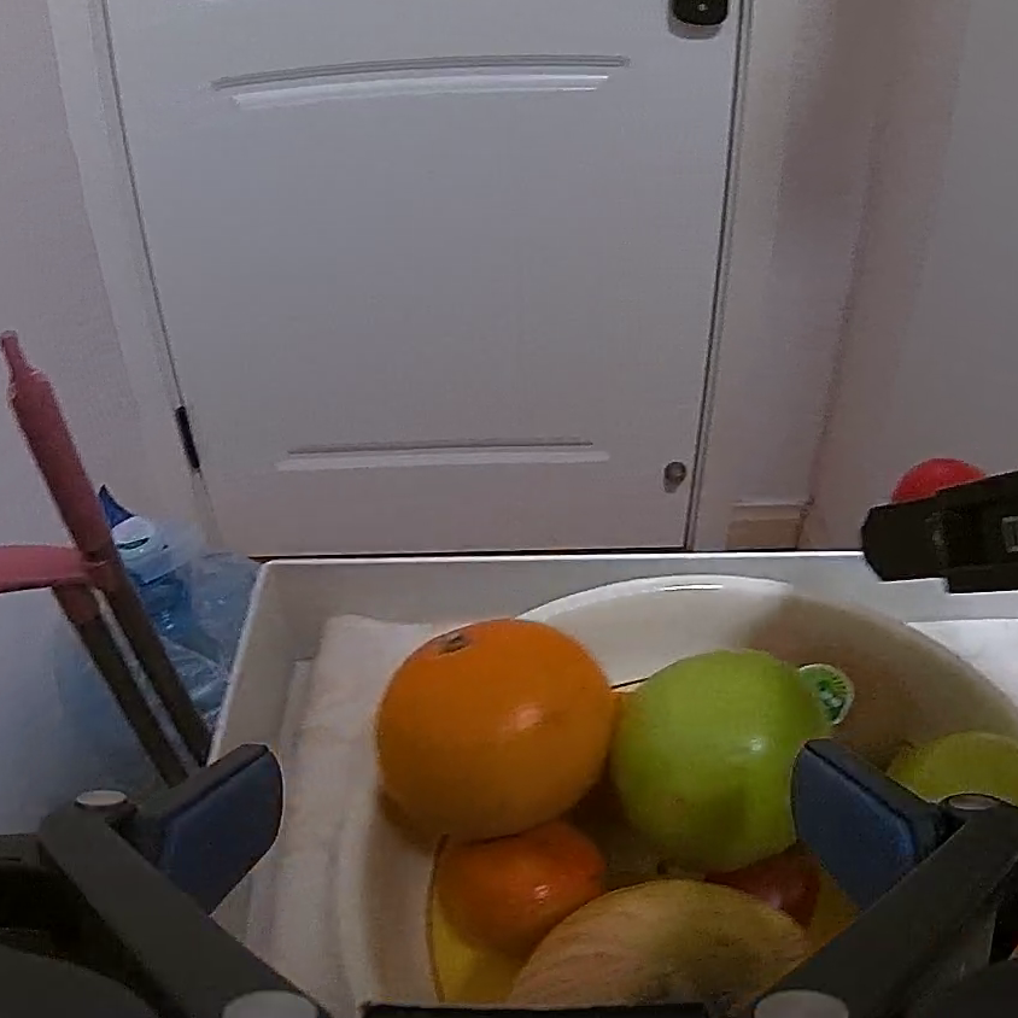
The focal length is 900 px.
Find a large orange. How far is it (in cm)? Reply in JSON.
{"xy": [491, 725], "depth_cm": 19.4}
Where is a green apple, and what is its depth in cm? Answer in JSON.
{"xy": [706, 747], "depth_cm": 18.9}
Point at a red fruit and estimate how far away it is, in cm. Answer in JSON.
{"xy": [787, 877], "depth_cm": 19.8}
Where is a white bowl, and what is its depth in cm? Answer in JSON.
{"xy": [920, 692], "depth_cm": 25.7}
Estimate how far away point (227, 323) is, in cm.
115.7
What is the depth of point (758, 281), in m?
1.150
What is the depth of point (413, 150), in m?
1.017
